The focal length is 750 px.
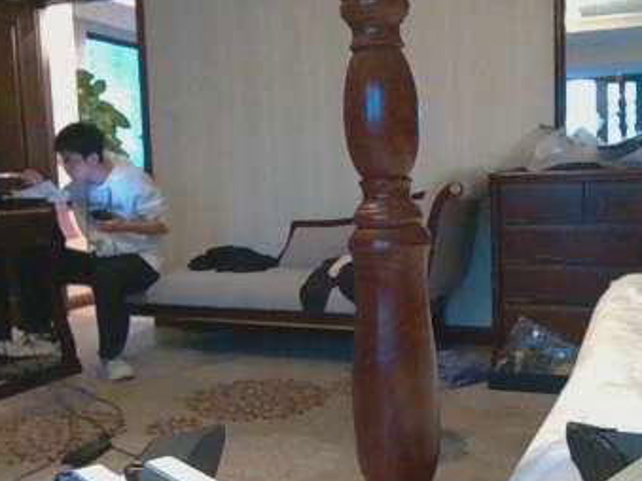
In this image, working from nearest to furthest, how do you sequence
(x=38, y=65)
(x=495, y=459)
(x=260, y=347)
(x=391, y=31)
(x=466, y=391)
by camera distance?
(x=391, y=31) < (x=495, y=459) < (x=466, y=391) < (x=260, y=347) < (x=38, y=65)

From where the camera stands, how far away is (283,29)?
4139 millimetres

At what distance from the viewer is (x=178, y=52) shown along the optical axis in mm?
4432

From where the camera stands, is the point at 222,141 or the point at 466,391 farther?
the point at 222,141

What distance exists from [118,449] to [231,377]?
0.899m

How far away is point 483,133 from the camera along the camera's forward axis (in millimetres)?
3734

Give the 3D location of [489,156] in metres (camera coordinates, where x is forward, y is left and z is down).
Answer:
(3.732, -0.848, -0.422)

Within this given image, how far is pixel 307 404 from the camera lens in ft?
9.604

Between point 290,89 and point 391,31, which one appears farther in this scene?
point 290,89

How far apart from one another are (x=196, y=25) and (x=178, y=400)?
7.553 ft

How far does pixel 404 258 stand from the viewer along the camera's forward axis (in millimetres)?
787

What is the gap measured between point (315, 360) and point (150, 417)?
0.990 metres

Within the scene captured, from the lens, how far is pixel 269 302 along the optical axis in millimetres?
3472

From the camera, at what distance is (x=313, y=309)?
3.363 metres

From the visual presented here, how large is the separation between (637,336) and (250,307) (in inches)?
98.49

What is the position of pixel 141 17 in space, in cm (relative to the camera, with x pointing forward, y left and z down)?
(451.9, 106.2, -131.7)

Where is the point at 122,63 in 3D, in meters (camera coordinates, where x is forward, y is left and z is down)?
(5.088, 1.322, -1.180)

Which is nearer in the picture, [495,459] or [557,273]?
[495,459]

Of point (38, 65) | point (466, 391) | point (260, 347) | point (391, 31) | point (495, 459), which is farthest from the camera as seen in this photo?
point (38, 65)

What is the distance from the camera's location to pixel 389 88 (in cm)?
77.5

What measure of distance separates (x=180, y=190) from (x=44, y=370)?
1.480m

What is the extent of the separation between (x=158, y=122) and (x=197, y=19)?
2.119 feet

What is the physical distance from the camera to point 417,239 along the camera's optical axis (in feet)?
2.591
